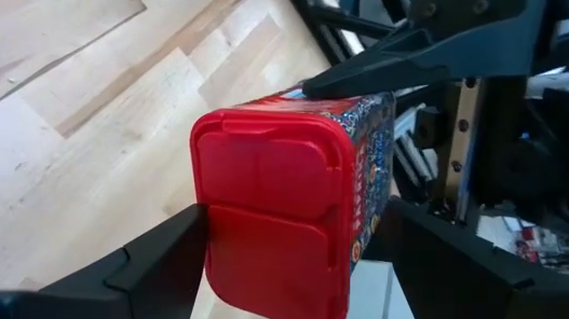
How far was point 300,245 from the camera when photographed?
0.09 metres

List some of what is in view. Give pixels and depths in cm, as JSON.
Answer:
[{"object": "red lid", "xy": [269, 229], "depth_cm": 9.5}]

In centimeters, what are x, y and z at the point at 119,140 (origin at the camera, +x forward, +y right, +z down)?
(27.0, -13.1, -1.5)

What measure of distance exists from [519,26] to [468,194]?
0.08 metres

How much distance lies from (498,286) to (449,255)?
0.01 meters

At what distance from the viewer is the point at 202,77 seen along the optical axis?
0.36 m

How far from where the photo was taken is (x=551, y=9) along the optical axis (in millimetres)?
127

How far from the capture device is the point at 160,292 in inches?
2.74

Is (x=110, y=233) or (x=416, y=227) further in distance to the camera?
(x=110, y=233)

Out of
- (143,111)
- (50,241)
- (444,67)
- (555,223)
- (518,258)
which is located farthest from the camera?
(143,111)

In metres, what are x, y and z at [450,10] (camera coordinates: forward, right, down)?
(0.140, 0.065, -0.059)

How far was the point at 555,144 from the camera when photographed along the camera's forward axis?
14.6 centimetres

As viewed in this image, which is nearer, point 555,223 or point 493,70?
point 493,70

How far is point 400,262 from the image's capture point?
9.8cm

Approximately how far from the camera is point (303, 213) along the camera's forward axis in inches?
3.58

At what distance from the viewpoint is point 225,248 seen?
0.10 metres

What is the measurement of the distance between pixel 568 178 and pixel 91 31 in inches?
12.66

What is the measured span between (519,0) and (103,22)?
29.3cm
